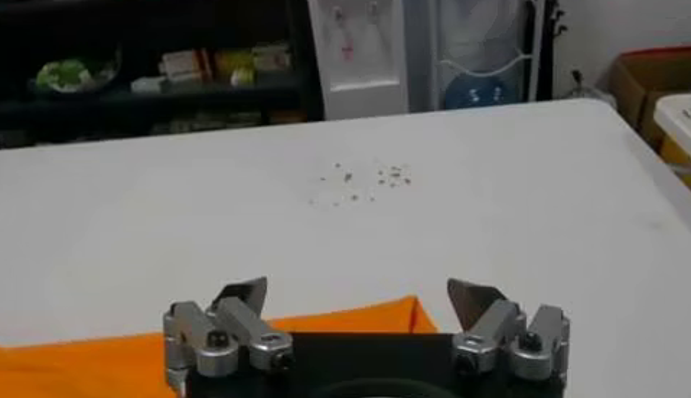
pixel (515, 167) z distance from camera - 52.6 cm
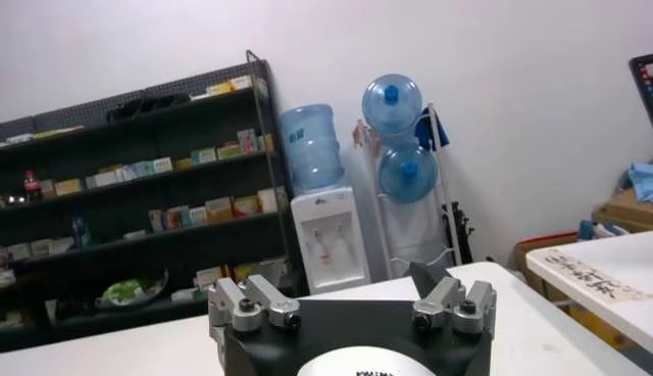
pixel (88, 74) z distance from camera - 199.9 cm
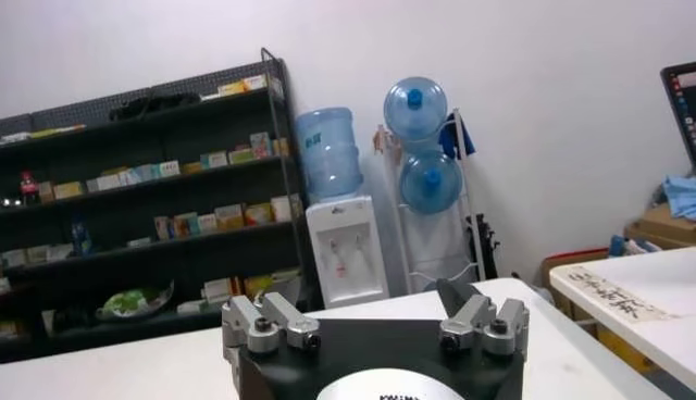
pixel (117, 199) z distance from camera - 201.6 cm
